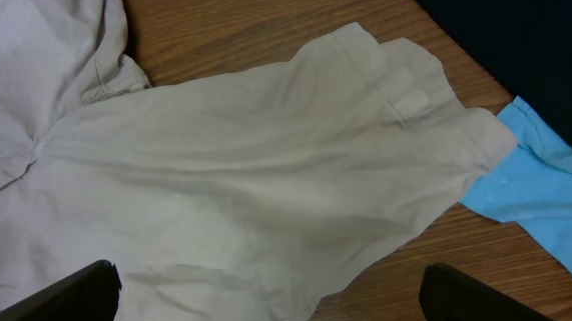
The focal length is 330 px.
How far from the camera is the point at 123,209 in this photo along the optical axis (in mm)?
283

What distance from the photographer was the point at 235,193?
0.277 meters

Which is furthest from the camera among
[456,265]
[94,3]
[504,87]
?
[94,3]

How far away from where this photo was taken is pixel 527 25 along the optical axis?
27.9 centimetres

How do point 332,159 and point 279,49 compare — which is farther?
point 279,49

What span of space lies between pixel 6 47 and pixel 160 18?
0.158 meters

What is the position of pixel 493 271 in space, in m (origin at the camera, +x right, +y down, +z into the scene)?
(0.160, 0.086, 0.258)

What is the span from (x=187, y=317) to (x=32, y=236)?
6.51 inches

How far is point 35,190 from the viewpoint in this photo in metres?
0.294

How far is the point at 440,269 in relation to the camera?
3.48 inches

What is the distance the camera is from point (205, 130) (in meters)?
0.289

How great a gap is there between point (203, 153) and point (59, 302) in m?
0.223

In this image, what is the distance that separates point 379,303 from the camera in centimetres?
26.0

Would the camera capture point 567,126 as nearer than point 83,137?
Yes

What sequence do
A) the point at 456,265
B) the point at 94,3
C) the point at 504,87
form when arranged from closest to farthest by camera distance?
1. the point at 456,265
2. the point at 504,87
3. the point at 94,3

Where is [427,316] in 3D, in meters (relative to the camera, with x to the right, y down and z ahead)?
(0.041, 0.045, 0.095)

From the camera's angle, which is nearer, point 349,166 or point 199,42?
point 349,166

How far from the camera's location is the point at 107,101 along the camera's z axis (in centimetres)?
29.8

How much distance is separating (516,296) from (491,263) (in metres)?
0.028

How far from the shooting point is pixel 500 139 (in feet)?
0.858

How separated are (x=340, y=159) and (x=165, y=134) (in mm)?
157

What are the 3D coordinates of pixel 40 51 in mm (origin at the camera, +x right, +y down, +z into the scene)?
(-240, -107, 303)

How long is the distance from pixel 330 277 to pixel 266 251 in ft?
0.179
